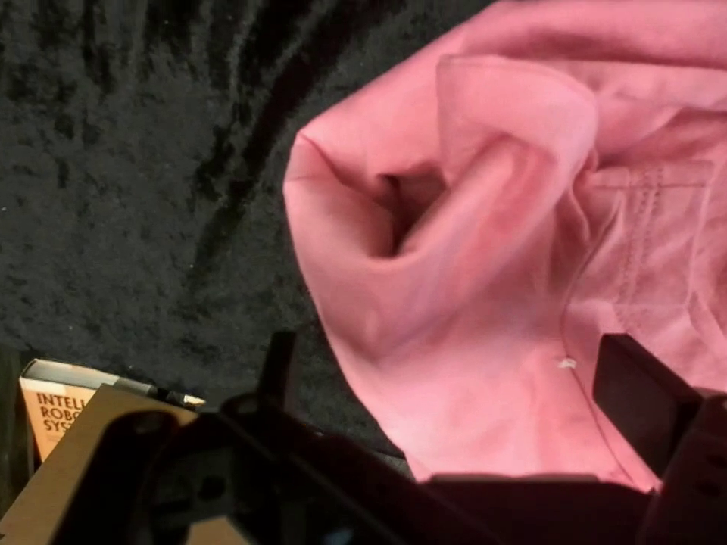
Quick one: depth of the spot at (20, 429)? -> Roughly 56.3 inches.
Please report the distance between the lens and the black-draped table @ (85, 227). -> It's about 8.7 inches away.
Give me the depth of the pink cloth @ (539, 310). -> About 6.7 inches from the camera.
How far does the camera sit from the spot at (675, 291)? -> Roughly 6.6 inches from the viewpoint.
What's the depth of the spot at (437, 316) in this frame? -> 6.4 inches or so.
